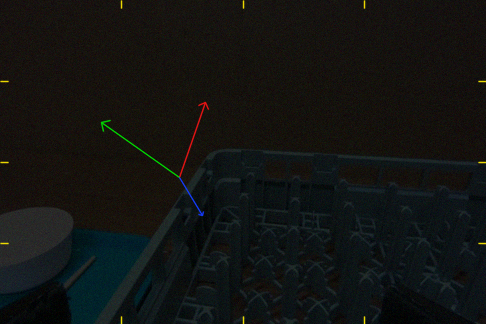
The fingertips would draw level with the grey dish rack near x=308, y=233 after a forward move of 10.1 in.
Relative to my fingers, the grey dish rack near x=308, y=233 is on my right.
